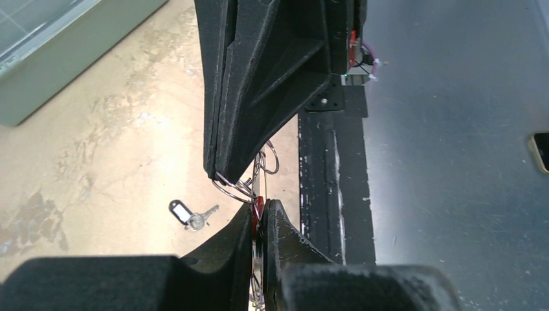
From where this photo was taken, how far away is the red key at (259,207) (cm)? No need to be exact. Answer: I'd estimate 14 centimetres.
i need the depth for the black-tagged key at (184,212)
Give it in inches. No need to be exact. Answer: Roughly 17 inches.
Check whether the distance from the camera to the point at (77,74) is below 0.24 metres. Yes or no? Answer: no
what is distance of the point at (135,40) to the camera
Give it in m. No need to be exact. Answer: 0.56 metres, roughly.
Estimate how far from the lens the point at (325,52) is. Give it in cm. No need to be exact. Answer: The point at (325,52) sits about 14 centimetres away.
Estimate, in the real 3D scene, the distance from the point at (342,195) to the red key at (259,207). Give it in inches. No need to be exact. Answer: 13 inches
